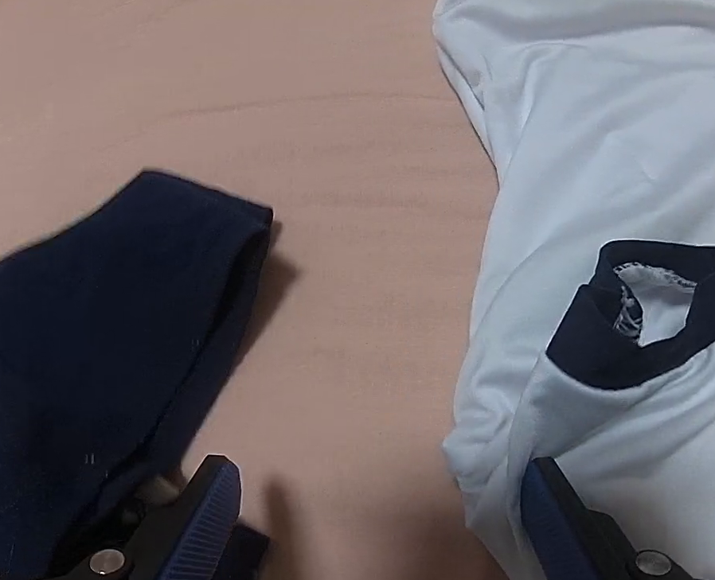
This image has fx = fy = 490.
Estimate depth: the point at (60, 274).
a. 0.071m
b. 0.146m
b
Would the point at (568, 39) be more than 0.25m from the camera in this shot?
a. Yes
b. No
b
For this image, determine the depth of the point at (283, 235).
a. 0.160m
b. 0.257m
a
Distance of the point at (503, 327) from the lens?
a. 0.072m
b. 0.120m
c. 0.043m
b
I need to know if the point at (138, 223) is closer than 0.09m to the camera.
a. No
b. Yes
a
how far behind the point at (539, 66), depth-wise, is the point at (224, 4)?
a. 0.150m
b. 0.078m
b
